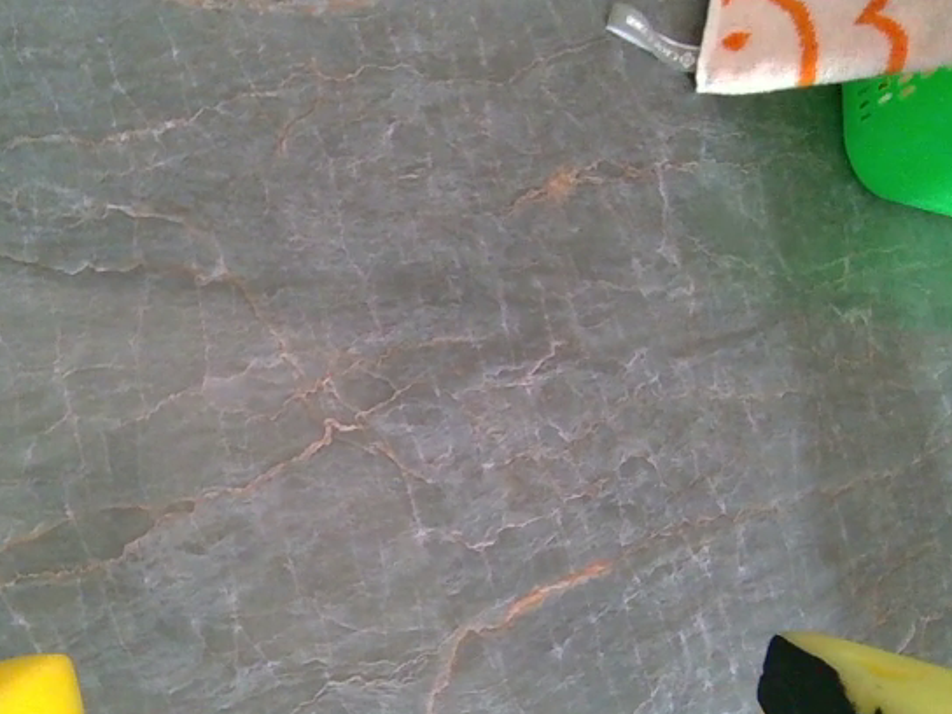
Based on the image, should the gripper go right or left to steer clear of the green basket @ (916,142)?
Left
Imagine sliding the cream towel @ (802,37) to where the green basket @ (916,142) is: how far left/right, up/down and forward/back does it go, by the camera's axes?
Right by 6cm, down by 5cm and forward by 0cm
